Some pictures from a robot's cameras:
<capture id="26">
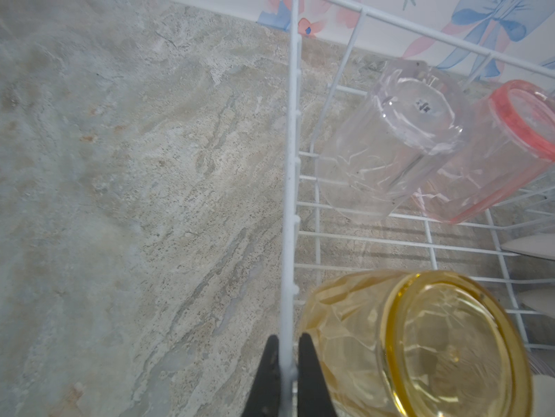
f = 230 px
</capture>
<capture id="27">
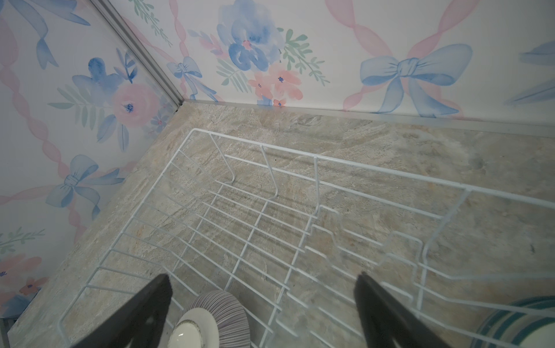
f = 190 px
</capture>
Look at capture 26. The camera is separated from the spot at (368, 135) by 147 millimetres.
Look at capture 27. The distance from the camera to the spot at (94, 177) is 580 millimetres.
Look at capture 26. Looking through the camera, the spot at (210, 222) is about 204 millimetres away.
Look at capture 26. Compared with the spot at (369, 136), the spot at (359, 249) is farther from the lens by 75 millimetres.
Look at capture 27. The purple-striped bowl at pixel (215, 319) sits 238 millimetres from the camera.
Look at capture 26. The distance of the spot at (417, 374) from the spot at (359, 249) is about 141 millimetres.
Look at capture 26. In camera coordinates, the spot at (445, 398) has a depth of 82 millimetres.
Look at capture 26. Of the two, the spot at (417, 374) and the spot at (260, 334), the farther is the spot at (260, 334).
